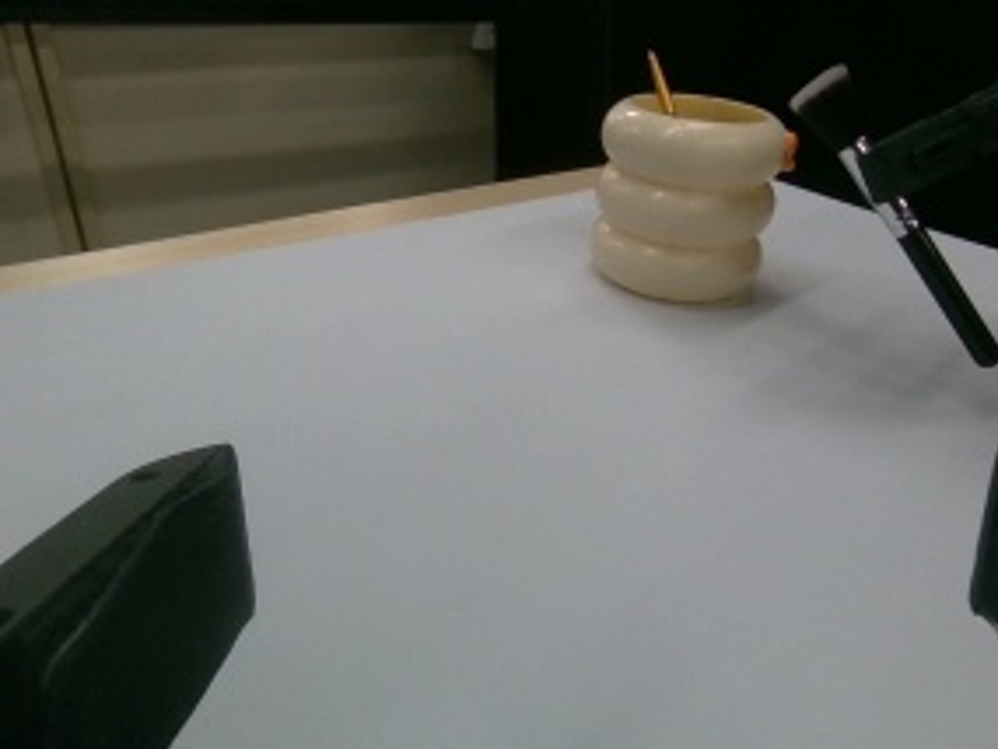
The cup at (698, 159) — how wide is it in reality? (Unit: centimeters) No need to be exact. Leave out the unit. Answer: 10
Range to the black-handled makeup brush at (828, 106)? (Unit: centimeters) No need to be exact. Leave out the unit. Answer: 32
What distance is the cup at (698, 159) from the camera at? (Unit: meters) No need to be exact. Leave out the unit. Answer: 0.39
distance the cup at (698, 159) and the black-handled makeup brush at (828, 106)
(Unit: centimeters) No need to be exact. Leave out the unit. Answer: 8
